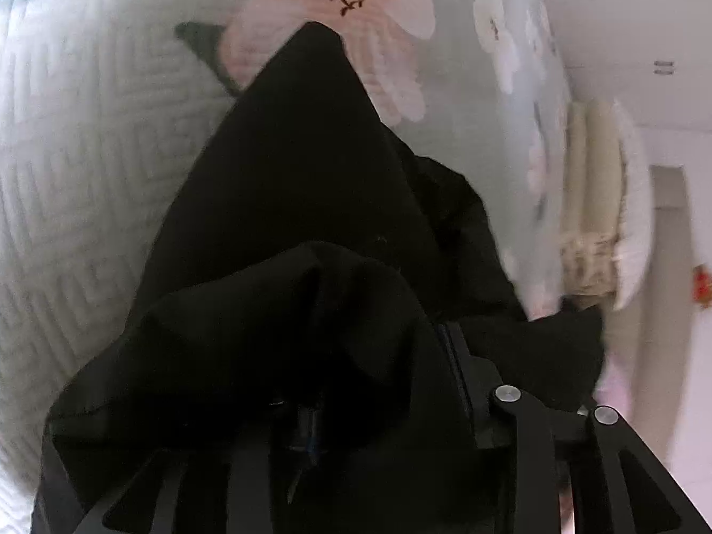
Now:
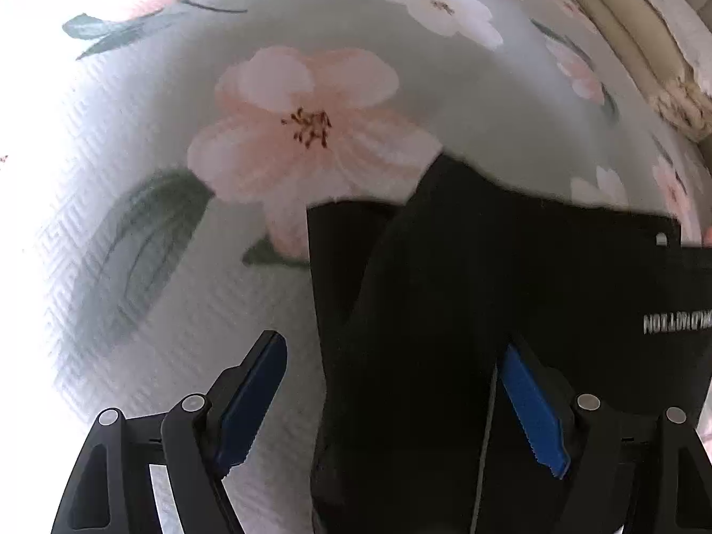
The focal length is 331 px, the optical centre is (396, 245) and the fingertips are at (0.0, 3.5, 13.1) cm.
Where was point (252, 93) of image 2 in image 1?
out of view
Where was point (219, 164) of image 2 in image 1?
out of view
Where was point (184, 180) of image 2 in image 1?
out of view
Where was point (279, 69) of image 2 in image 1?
out of view
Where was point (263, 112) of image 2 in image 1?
out of view
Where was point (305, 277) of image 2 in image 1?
[221, 103]
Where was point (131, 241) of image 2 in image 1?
out of view
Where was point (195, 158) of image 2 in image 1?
out of view
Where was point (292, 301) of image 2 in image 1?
[184, 115]
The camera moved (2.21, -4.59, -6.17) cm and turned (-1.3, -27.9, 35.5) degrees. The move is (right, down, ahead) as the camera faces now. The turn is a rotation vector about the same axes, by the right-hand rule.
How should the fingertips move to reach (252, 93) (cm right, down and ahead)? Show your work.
In image 1: out of view, so can't triangulate
Depth ≈ 22.4 cm
Right of the camera ≈ -11.5 cm
Down from the camera ≈ -12.1 cm
From the fingertips = (right, down, depth) - fingertips = (-11.5, -12.1, 22.4) - (0.0, 3.5, 13.1) = (-11.5, -15.6, 9.3) cm
Between the fingers? no
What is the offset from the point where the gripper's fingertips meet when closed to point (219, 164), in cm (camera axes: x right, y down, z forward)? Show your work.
In image 1: out of view, so can't triangulate
Depth ≈ 19.9 cm
Right of the camera ≈ -12.2 cm
Down from the camera ≈ -5.6 cm
From the fingertips = (right, down, depth) - fingertips = (-12.2, -5.6, 19.9) - (0.0, 3.5, 13.1) = (-12.2, -9.1, 6.8) cm
Between the fingers? no
